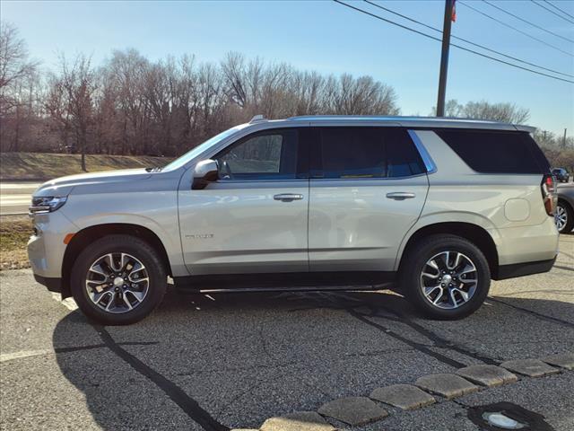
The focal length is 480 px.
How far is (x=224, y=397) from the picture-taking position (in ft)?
10.8

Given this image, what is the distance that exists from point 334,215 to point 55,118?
43.5 m

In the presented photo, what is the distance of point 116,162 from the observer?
45625mm

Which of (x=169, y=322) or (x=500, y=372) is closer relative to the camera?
(x=500, y=372)

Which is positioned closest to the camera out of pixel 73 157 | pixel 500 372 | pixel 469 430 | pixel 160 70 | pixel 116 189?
pixel 469 430

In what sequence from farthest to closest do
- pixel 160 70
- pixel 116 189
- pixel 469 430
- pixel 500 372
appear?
pixel 160 70, pixel 116 189, pixel 500 372, pixel 469 430

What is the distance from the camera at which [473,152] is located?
199 inches

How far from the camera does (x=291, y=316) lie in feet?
16.6

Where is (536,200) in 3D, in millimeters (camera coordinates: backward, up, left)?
(-5051, 156, -2630)

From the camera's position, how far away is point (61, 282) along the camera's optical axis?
462 cm

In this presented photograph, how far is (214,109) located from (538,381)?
66.7m

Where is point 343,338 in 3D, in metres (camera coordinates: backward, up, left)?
(-4.40, -1.13, -0.51)

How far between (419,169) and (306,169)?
3.86 feet

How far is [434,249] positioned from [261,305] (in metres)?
1.98

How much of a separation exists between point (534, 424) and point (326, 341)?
71.5 inches

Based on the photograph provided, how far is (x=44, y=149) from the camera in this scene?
50594mm

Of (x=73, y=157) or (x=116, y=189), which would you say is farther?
(x=73, y=157)

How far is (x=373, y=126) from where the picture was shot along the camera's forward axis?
16.4 feet

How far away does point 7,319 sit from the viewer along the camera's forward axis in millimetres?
4934

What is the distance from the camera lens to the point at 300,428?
281cm

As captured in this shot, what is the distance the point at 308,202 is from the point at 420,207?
1139mm

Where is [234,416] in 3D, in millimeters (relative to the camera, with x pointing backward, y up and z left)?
(-3041, -1271, 333)

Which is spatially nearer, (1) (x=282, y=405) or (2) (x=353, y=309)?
(1) (x=282, y=405)
